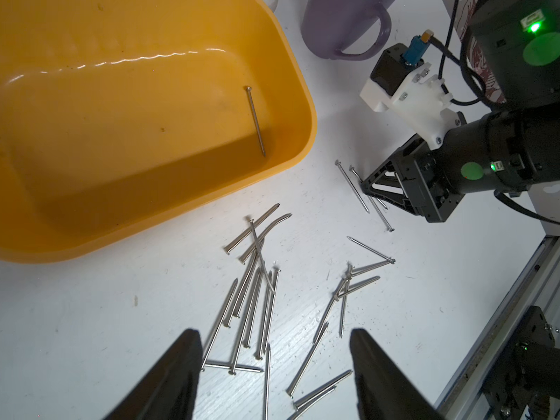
In camera coordinates, point 426,112 has a depth of 8.2 inches.
The distance between the lens and point 271,306 is 9.3 inches.
In this image, the depth of point 353,327 is roughly 10.7 inches.
By my estimate, point 164,176 is 8.4 inches from the camera.
